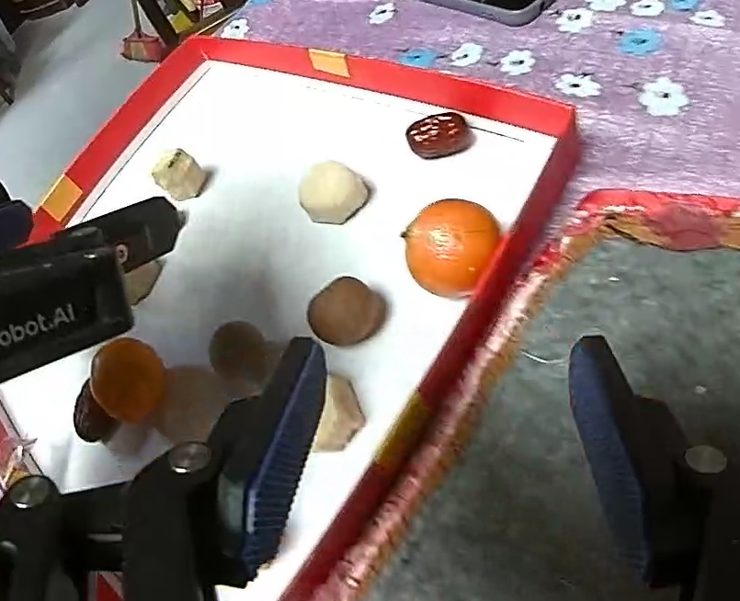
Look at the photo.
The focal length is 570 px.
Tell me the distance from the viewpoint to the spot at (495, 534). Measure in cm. 15.5 centimeters
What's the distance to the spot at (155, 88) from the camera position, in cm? 31.7 centimeters
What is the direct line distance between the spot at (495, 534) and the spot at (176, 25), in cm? 232.8 centimeters
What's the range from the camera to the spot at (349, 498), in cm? 15.9 centimeters
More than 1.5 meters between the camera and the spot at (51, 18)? Yes
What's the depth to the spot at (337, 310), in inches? 7.7 inches
